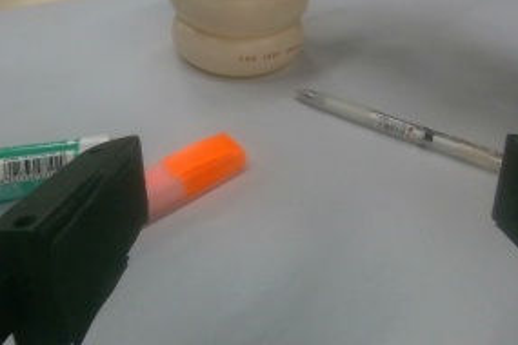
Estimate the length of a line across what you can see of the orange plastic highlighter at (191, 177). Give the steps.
Real size ~ 2.7 cm
Edges: (177, 150), (201, 195)
Size in the image = sqrt((201 - 177)**2 + (195 - 150)**2) = 51 px
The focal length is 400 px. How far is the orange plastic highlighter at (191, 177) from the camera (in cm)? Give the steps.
Depth = focal length * real size / size in the image = 400 * 2.7 / 51 = 21.2 cm
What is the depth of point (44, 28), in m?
0.324
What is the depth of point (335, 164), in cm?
23.2
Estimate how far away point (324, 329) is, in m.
0.158
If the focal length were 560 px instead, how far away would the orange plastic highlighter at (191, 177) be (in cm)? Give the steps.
Depth = focal length * real size / size in the image = 560 * 2.7 / 51 = 29.6 cm
